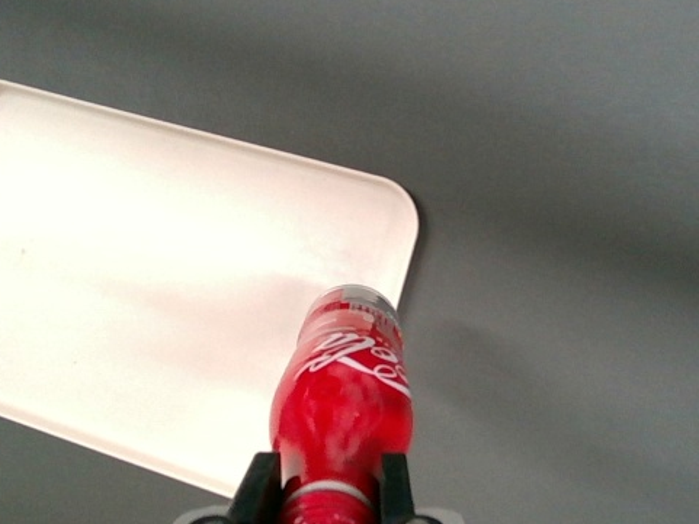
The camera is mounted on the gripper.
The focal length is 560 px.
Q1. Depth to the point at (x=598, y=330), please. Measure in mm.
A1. 387 millimetres

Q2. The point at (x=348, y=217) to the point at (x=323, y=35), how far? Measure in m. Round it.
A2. 0.13 metres

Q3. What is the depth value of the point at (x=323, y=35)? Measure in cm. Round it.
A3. 41 centimetres

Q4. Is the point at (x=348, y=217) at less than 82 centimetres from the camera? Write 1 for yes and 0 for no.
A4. 1

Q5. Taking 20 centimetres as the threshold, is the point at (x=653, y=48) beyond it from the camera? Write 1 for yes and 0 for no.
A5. 1

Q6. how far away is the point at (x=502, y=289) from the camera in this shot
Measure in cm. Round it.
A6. 40 centimetres

